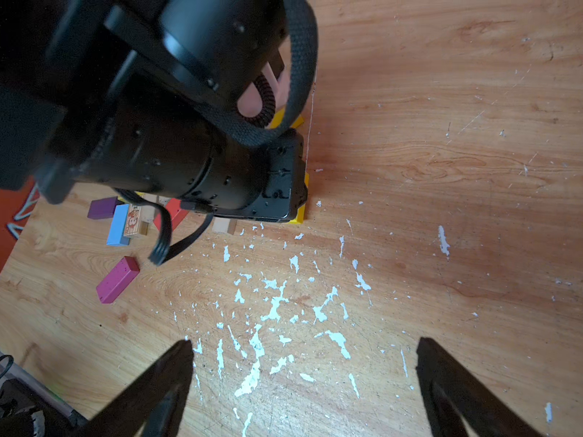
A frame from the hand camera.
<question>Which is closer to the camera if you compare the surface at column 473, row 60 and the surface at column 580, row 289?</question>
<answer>The surface at column 580, row 289.</answer>
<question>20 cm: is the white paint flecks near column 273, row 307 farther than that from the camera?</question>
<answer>Yes.</answer>
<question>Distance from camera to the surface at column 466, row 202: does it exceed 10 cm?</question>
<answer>Yes.</answer>
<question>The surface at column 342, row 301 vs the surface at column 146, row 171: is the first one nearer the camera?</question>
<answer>No.</answer>
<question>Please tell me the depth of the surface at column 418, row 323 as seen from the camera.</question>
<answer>Approximately 23.0 cm.</answer>
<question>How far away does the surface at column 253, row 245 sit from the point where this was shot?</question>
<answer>Approximately 32.0 cm.</answer>
